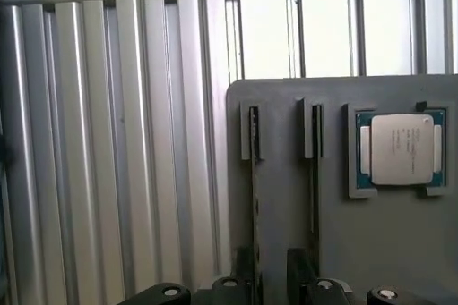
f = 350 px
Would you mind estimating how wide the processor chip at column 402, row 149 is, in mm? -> 39
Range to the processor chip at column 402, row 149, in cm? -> 21
